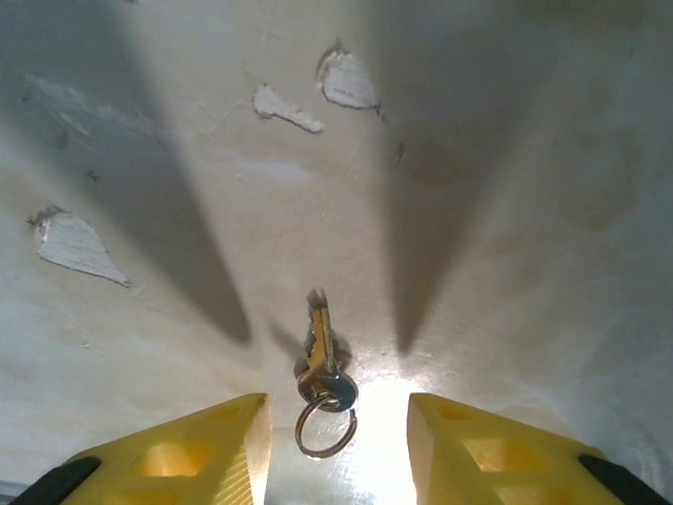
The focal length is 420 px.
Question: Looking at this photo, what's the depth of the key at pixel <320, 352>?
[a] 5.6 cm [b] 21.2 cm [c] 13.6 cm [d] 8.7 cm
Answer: d

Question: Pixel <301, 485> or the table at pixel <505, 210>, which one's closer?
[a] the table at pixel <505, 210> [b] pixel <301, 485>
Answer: a

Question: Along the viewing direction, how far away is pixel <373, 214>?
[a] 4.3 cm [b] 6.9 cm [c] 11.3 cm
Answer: b

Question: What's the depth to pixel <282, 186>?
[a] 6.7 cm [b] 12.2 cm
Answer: a

